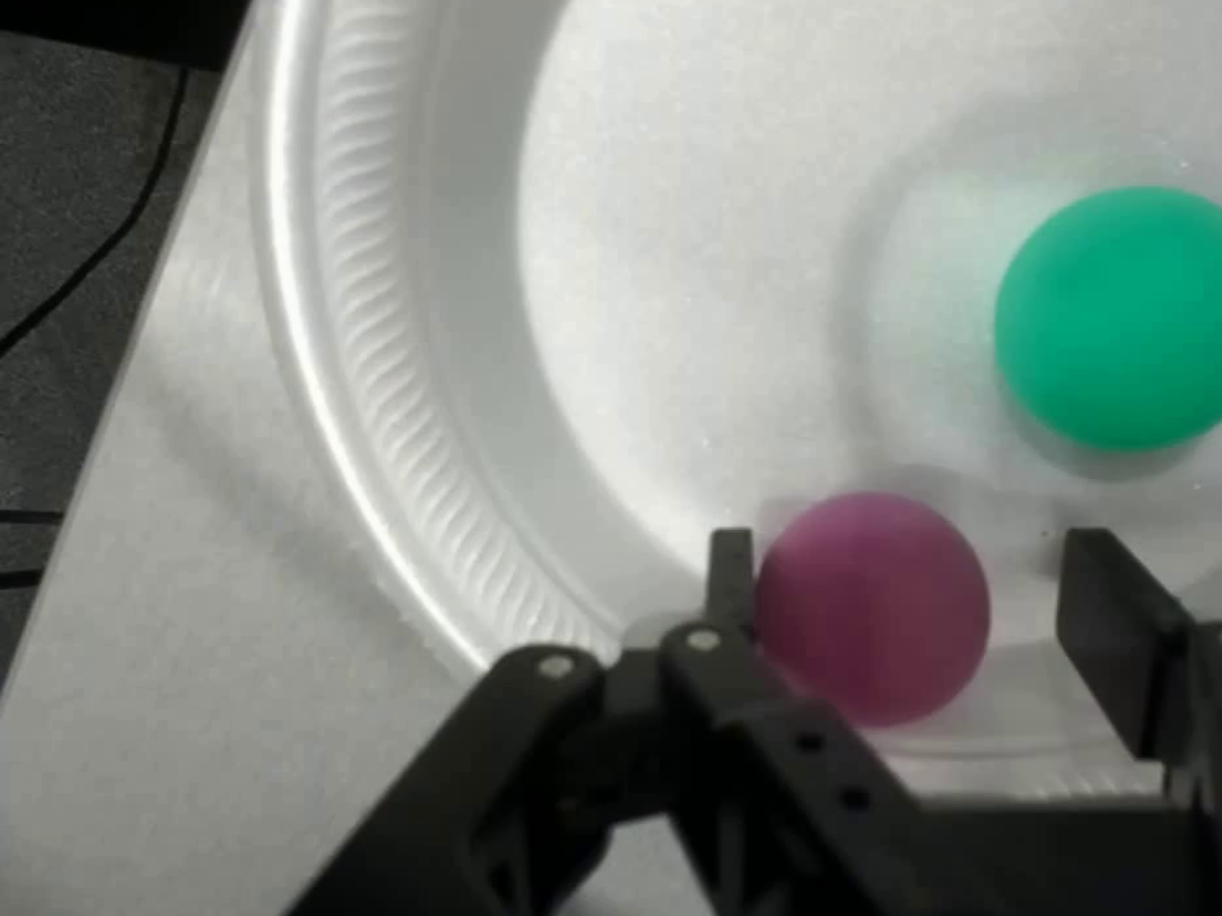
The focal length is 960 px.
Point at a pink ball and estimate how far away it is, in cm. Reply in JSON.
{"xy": [874, 610], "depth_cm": 16.1}
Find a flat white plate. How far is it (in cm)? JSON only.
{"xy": [376, 327], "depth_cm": 16.3}
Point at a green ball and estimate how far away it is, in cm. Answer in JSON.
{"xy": [1137, 319], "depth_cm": 13.8}
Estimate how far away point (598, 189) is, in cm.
16.9
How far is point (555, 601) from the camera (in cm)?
18.1
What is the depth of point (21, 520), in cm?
109.1
